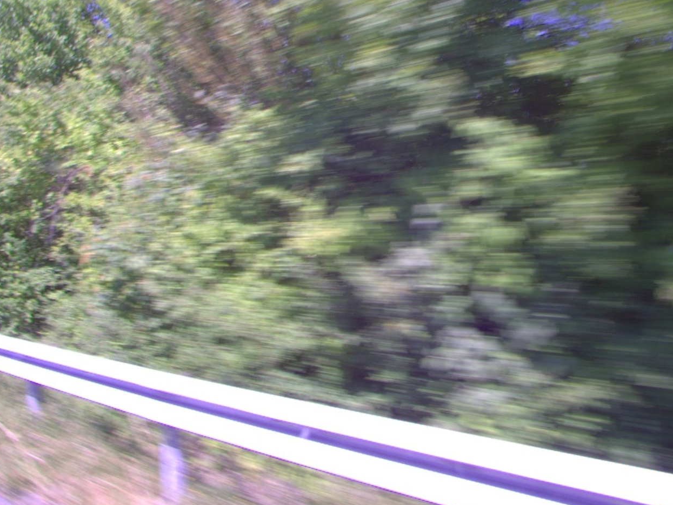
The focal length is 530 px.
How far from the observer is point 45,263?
9700 mm

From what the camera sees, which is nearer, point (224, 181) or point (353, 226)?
point (353, 226)

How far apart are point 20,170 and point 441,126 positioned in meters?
7.53

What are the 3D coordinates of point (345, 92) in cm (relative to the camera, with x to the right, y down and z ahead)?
(5, -87, 297)

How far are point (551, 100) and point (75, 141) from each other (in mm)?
7878

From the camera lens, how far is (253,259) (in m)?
5.30

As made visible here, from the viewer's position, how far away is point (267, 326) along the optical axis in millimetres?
4067

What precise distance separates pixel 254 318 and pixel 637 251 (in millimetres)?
2297

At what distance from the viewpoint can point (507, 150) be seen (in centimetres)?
298

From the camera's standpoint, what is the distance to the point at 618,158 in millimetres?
2908

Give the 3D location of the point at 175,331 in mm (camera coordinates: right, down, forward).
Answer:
(-1623, 767, 5586)

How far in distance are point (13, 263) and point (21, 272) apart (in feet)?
6.89

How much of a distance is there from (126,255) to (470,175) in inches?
183

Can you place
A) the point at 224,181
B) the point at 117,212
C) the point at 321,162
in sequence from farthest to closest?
1. the point at 117,212
2. the point at 224,181
3. the point at 321,162

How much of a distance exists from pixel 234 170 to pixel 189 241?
3.04 feet

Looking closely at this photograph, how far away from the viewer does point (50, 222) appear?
9.77 m

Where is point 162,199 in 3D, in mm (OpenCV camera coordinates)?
(-1657, -489, 5269)

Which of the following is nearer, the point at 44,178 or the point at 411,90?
the point at 411,90

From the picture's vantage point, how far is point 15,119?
8.10 metres

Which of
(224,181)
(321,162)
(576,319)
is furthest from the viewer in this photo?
(224,181)

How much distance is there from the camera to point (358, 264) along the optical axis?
3.44 meters

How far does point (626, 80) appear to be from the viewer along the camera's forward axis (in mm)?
2274

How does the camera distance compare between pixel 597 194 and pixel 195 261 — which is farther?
pixel 195 261
